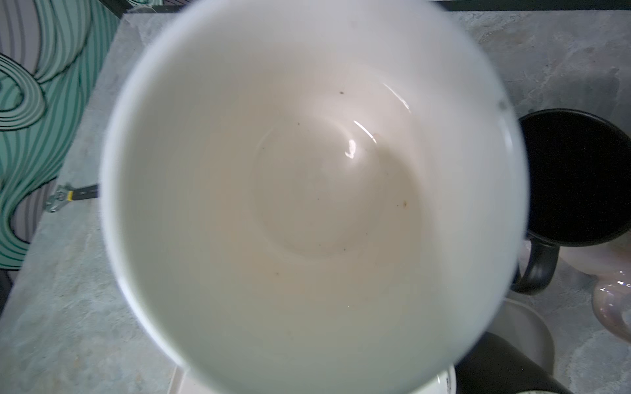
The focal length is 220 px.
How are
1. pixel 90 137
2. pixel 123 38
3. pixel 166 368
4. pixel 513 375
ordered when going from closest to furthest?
pixel 513 375 < pixel 166 368 < pixel 90 137 < pixel 123 38

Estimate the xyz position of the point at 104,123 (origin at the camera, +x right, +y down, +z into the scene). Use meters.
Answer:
(-0.407, -0.122, 0.410)

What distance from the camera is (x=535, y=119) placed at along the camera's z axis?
16.1 cm

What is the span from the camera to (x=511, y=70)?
0.267m

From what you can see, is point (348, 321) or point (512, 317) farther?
point (512, 317)

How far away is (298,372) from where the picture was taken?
0.063 meters

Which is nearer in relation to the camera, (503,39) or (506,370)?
(506,370)

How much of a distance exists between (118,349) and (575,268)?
0.564m

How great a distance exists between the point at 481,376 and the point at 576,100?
0.289 meters

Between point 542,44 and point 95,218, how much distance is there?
0.683 metres

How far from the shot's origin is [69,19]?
426 mm

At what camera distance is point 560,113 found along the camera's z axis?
15.7cm

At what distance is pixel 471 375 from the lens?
0.552ft

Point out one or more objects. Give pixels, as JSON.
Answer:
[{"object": "big white ceramic mug", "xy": [307, 204]}]

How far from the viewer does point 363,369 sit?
0.063 m

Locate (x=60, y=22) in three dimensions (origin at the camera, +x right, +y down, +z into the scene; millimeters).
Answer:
(-495, -300, 416)

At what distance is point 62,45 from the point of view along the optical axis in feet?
1.390
